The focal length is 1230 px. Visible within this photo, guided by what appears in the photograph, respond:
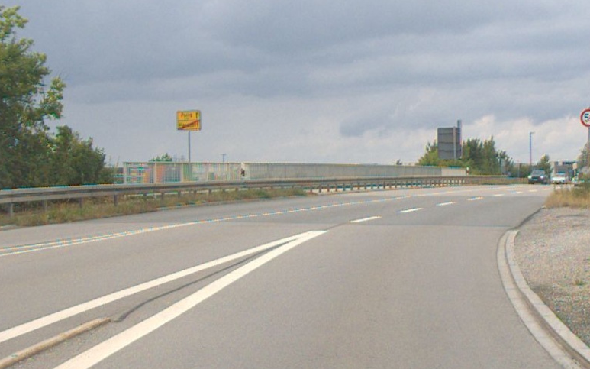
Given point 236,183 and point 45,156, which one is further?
point 236,183

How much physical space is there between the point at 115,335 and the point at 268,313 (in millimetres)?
2184

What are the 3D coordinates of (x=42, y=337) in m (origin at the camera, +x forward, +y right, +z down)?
(11.72, -2.37, 1.37)

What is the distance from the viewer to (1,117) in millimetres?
37169

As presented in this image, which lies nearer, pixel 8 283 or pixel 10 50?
pixel 8 283

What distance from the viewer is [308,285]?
16661mm

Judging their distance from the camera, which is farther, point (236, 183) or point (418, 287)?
point (236, 183)

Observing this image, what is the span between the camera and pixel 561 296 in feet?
47.0

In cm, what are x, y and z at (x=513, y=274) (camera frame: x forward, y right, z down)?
(1793, 319, 126)

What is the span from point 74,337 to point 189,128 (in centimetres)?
3101

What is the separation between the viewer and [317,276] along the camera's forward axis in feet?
58.1

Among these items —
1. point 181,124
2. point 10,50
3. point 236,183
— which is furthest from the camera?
point 236,183

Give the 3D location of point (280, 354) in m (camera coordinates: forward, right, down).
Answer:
(10.62, -0.12, 1.39)

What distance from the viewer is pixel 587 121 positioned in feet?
134

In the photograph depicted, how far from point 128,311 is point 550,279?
6.16 m

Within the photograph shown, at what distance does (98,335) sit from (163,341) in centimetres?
75

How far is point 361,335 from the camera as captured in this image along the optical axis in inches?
465

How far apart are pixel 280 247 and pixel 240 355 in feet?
41.5

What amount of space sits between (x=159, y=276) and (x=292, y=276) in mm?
1966

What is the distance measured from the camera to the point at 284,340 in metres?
11.5

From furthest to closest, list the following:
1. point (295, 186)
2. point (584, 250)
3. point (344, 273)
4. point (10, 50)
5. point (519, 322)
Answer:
point (295, 186) > point (10, 50) > point (584, 250) > point (344, 273) > point (519, 322)

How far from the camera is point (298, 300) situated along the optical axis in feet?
48.7

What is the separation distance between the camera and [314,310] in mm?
13884
